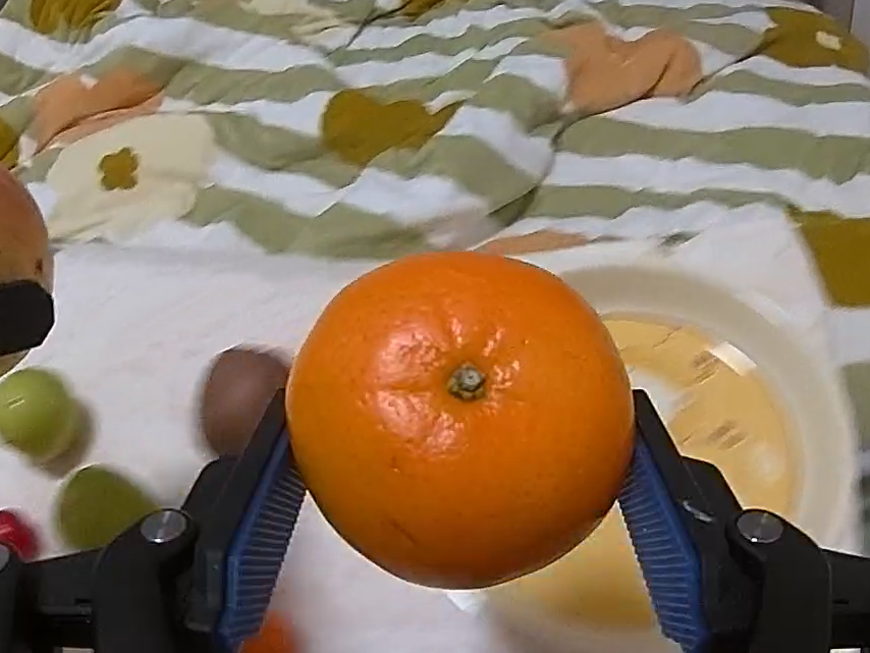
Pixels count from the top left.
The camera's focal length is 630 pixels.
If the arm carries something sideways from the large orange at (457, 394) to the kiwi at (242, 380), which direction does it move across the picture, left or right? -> Left
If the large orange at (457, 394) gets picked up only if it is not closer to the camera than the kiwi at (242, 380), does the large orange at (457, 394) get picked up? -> No
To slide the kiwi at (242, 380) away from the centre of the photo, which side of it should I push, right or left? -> Right
